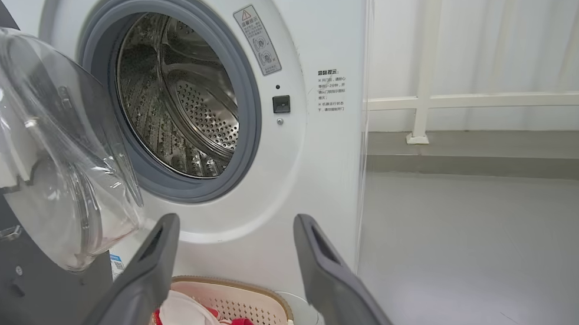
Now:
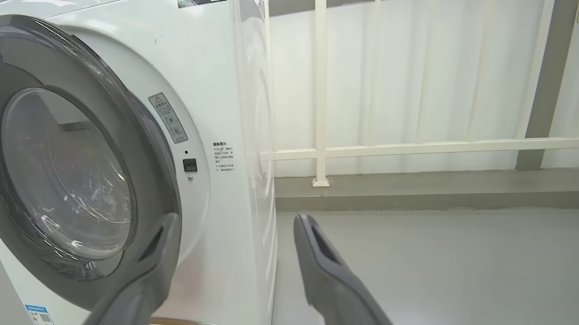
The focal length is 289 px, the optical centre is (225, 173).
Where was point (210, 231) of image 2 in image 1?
[301, 190]
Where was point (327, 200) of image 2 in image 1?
[425, 160]
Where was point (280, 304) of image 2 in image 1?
[365, 276]
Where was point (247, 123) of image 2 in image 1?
[368, 44]
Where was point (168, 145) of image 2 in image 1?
[253, 79]
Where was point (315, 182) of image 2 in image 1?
[410, 138]
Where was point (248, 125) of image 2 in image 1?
[369, 46]
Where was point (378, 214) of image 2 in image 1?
[490, 180]
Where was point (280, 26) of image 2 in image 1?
out of view
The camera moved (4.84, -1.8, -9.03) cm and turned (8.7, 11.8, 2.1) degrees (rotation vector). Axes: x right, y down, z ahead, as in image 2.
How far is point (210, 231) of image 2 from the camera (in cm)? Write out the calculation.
In image 1: (301, 190)
Lens distortion: small
Corrected for the turn = (301, 190) rotated by (-8.7, -11.8, -2.1) degrees = (242, 232)
Parallax in x = 242 − 210 = 32 px
Pixels from centre = 242 − 225 = 17 px
Depth = (focal length × move right − pixels from centre × move ahead) ÷ parallax = (289 × 4.84 − 17 × (-9.03)) ÷ 32 = (1398.76 − (-153.51)) ÷ 32 = 1552.27 ÷ 32 = 48.5 cm
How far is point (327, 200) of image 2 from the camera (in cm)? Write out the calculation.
In image 1: (425, 160)
Lens distortion: small
Corrected for the turn = (425, 160) rotated by (-8.7, -11.8, -2.1) degrees = (348, 198)
Parallax in x = 348 − 327 = 21 px
Pixels from centre = 348 − 225 = 123 px
Depth = (focal length × move right − pixels from centre × move ahead) ÷ parallax = (289 × 4.84 − 123 × (-9.03)) ÷ 21 = (1398.76 − (-1110.69)) ÷ 21 = 2509.45 ÷ 21 = 119.5 cm
